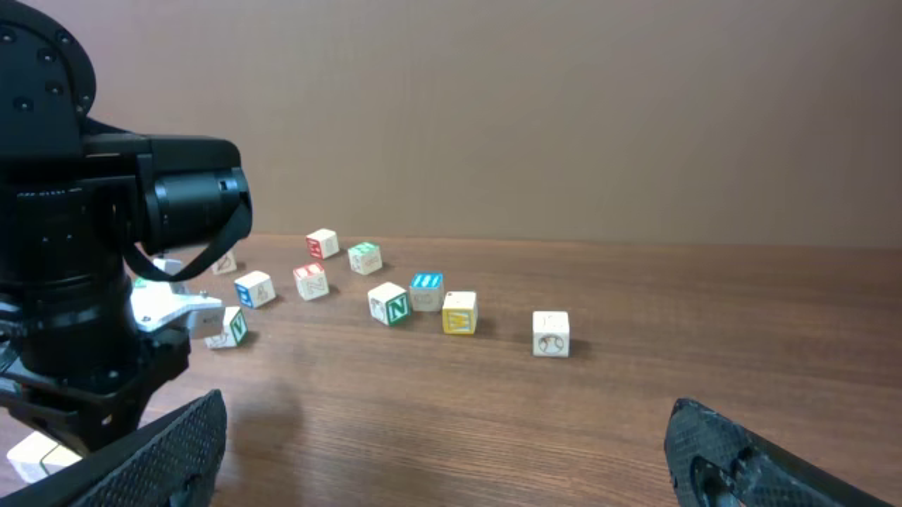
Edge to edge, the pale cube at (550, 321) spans 0.030 meters.
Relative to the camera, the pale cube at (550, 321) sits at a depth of 0.398 meters.
